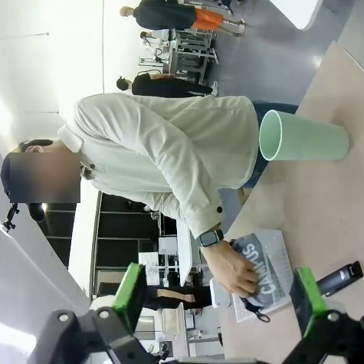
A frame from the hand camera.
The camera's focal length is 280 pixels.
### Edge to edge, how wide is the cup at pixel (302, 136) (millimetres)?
74 mm

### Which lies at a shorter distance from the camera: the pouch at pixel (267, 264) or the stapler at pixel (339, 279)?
the stapler

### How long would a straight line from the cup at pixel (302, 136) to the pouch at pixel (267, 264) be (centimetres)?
34.4 cm

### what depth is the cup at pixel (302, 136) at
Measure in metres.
0.435 m

